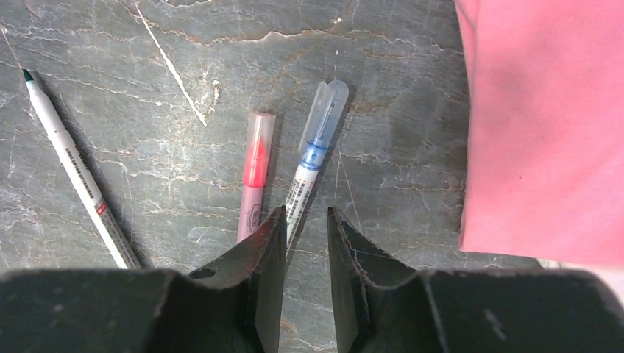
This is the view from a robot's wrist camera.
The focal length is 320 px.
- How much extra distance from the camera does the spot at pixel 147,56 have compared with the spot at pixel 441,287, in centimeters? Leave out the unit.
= 13.1
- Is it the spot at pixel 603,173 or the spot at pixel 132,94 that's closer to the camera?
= spot at pixel 603,173
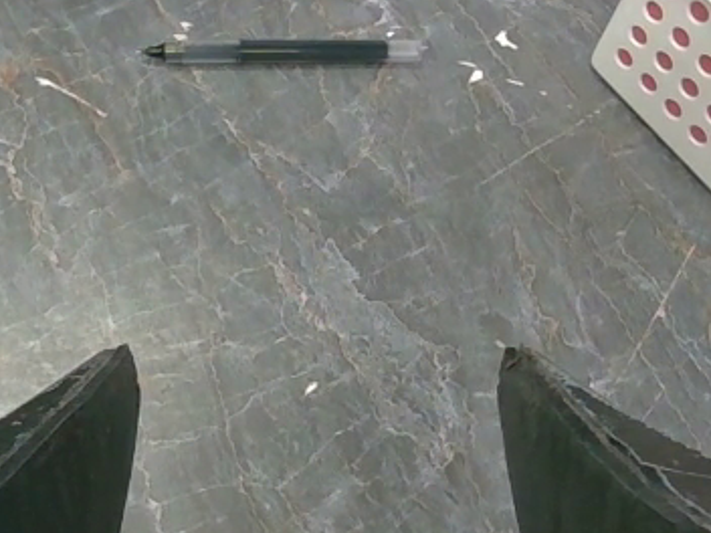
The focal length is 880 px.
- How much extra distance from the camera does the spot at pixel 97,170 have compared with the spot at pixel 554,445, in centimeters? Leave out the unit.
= 22.9
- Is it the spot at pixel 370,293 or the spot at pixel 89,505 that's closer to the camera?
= spot at pixel 89,505
